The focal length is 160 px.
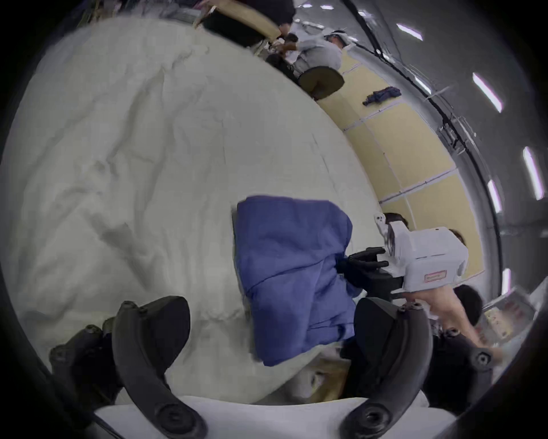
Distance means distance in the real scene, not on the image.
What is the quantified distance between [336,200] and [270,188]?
23.3 centimetres

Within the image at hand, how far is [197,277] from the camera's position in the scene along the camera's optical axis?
0.119 m

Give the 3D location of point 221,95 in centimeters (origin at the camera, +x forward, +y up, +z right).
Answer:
(22.3, 22.2, -9.4)

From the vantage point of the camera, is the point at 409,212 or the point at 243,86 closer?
the point at 243,86

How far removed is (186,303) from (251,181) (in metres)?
0.157

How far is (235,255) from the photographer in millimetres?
151

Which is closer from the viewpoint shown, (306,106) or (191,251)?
(191,251)

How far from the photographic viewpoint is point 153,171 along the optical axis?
0.384 feet

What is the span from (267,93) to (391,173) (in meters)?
1.516

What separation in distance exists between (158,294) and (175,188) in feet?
0.302

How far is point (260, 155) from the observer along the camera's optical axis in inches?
9.26

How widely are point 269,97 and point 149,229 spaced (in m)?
0.444

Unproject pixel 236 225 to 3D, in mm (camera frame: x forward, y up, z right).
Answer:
(160, -5, -38)

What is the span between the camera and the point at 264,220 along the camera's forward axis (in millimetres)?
159

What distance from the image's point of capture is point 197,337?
0.321ft

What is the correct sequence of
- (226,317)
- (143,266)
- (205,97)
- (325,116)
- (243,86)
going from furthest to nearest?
(325,116) → (243,86) → (205,97) → (226,317) → (143,266)

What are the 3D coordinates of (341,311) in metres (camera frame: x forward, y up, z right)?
(0.174, -0.116, 0.085)

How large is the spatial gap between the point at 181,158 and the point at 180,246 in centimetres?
9.1

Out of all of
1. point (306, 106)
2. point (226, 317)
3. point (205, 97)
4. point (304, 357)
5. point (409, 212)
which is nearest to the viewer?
point (226, 317)

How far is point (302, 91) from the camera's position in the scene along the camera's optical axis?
2.557 ft

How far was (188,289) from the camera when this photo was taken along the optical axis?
11.0 centimetres

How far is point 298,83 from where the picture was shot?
106.7 centimetres

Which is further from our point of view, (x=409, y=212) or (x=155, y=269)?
(x=409, y=212)
